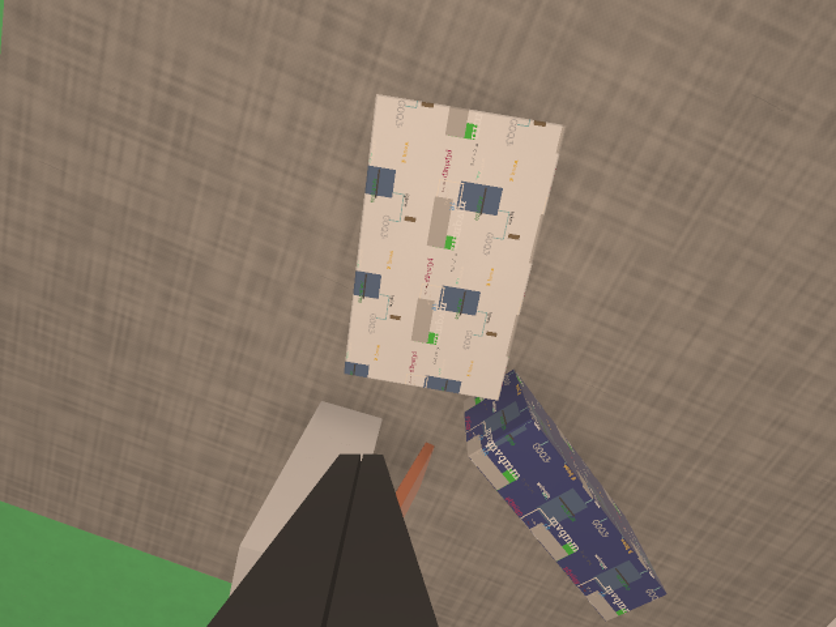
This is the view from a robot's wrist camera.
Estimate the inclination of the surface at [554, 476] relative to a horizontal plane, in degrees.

0

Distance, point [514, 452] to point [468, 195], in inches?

5.9

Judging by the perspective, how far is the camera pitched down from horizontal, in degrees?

72

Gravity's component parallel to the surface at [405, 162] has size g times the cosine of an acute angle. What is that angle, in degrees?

90

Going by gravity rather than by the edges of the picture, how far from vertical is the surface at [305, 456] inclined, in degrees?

0

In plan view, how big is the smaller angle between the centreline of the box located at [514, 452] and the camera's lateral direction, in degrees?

53

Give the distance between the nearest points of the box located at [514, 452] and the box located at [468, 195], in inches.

1.0

